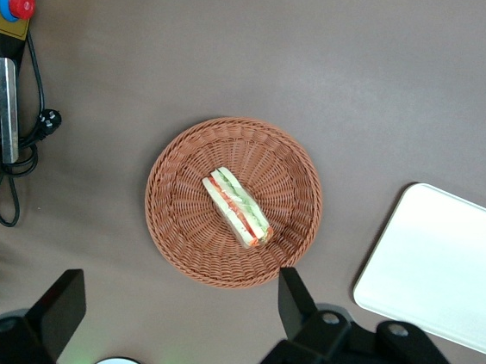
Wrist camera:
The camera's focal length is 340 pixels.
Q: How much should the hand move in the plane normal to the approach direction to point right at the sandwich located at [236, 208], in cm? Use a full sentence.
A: The sideways and vertical offset from the gripper's axis to the sandwich located at [236, 208] is 3.4 cm right and 7.6 cm down.
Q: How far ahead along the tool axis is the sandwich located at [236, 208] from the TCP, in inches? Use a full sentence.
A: Ignoring sideways offset, the sandwich located at [236, 208] is ahead of the fingertips along the gripper's axis by 13.4 in.
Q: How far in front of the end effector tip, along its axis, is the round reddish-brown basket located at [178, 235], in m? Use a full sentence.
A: The approach-axis offset between the TCP and the round reddish-brown basket located at [178, 235] is 0.412 m.
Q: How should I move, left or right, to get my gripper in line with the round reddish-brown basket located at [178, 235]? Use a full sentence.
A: Measured against the claw, the round reddish-brown basket located at [178, 235] lies left.
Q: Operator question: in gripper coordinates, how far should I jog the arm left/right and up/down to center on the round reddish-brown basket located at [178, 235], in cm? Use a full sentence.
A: In gripper coordinates, pointing the fingers straight at the round reddish-brown basket located at [178, 235] calls for a shift of 6.5 cm left and 14.9 cm down.
